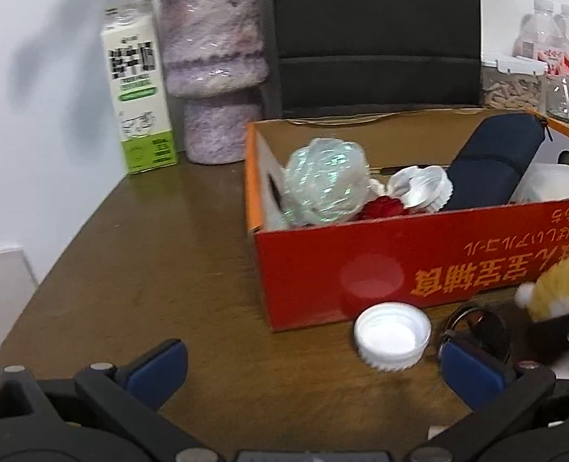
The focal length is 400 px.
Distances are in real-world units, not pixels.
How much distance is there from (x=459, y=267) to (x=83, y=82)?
24.37 inches

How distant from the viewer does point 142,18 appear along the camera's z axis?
0.45 metres

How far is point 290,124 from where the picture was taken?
0.41 meters

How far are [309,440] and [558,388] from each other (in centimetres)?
12.8

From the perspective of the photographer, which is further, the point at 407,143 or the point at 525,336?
the point at 407,143

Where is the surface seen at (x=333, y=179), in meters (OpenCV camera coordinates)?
(0.033, -0.035, 0.266)

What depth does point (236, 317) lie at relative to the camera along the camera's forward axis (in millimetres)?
260

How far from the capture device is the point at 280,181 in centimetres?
37.6

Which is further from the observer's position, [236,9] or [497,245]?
[236,9]

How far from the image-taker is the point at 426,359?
0.681 ft

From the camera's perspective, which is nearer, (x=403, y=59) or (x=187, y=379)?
(x=187, y=379)

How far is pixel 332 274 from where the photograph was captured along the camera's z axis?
0.718ft

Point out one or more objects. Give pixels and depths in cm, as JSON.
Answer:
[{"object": "black paper bag", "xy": [375, 13], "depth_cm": 42.6}, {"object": "purple vase", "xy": [213, 61], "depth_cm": 44.0}, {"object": "milk carton", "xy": [136, 88], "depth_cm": 48.2}]

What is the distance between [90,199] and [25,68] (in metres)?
0.27

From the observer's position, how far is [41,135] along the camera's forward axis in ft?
2.00

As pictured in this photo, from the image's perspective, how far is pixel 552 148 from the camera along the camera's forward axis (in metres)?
0.37

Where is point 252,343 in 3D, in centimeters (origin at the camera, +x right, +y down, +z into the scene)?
(-2.0, 6.8, 23.7)

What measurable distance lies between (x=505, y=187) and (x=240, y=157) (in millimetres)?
340
